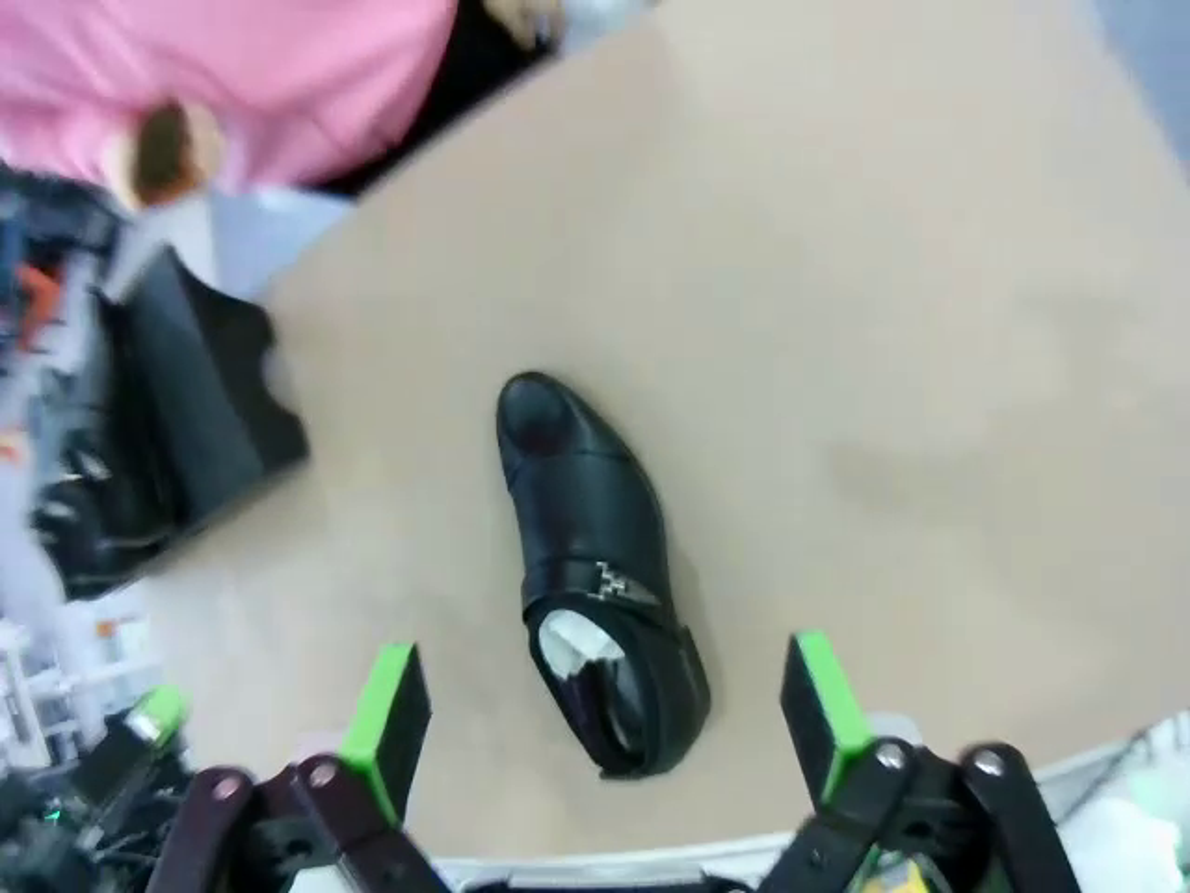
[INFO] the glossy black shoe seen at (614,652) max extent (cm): 27
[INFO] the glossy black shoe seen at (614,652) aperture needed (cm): 9
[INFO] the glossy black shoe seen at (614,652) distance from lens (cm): 38
